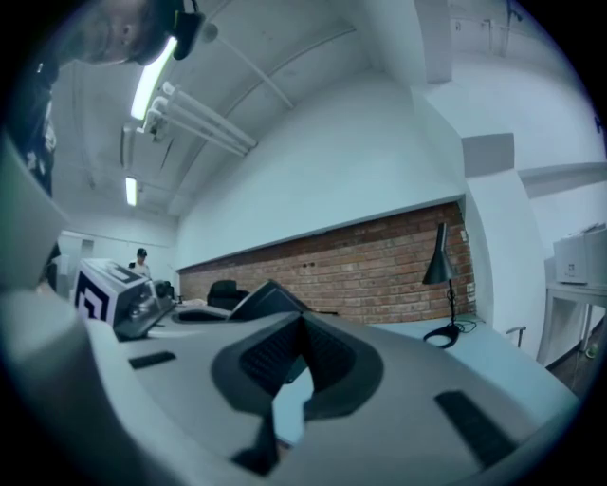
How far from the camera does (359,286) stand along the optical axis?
84.8 centimetres

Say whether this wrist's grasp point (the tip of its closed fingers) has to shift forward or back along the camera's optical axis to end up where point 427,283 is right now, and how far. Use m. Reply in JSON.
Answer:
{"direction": "forward", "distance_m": 0.350}

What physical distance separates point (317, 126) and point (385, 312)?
59.49 inches

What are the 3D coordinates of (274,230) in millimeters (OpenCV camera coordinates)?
(-247, -107, 1119)

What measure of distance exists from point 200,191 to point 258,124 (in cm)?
189.0

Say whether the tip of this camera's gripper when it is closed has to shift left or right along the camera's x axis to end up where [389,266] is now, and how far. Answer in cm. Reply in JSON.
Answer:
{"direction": "right", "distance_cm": 50.4}

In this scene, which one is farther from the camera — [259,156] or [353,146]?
[259,156]

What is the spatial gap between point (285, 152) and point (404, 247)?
49.13 inches

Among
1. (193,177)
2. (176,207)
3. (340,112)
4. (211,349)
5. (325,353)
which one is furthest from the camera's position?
(176,207)

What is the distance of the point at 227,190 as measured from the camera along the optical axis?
172.3 cm

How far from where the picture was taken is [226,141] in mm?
1454

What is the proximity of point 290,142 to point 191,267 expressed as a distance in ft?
9.672

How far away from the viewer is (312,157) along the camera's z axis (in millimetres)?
1017

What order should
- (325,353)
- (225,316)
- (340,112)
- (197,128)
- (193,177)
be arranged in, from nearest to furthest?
(325,353)
(225,316)
(340,112)
(197,128)
(193,177)

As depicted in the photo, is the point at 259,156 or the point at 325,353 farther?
the point at 259,156

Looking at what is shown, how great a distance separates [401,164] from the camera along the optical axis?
0.669m

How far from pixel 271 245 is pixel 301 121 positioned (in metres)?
1.255

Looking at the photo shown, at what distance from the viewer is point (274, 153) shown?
128.7 cm

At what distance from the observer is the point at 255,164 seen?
143.9 cm

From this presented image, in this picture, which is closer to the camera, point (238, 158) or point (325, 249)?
point (325, 249)

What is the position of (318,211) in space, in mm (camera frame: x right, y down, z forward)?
(84, -214, 927)

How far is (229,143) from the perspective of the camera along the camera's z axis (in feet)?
4.826

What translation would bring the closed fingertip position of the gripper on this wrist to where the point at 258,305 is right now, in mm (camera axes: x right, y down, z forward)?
(-44, 14, 38)

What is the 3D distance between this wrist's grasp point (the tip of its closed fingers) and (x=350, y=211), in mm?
793

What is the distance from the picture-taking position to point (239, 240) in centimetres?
137.8

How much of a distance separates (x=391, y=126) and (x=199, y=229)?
9.359ft

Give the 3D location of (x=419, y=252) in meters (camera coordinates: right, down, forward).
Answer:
(0.652, 0.054, 0.687)
